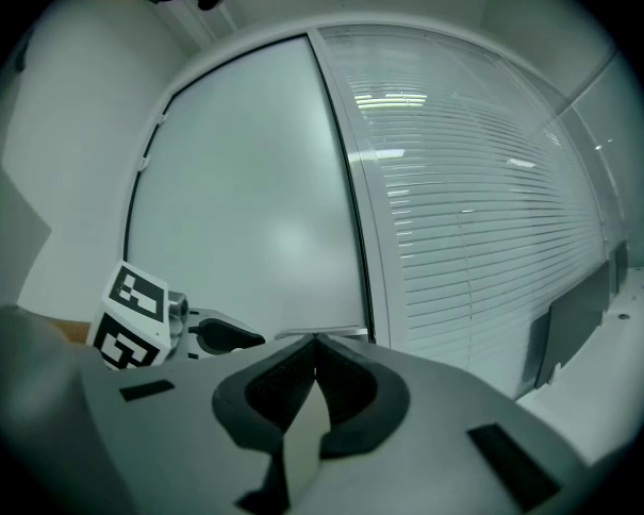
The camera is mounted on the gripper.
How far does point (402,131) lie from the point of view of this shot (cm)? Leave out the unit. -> 28.4
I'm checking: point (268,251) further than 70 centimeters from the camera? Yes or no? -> No.
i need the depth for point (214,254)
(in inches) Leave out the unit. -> 13.1
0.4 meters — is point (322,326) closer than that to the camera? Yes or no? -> Yes.
